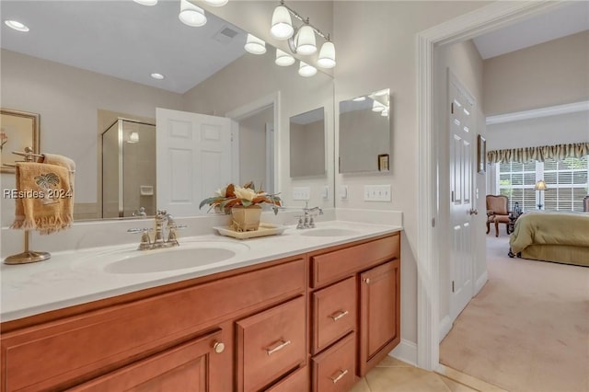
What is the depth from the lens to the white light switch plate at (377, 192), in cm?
190.9
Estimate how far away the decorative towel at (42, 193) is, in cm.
87.6
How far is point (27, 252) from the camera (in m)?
0.91
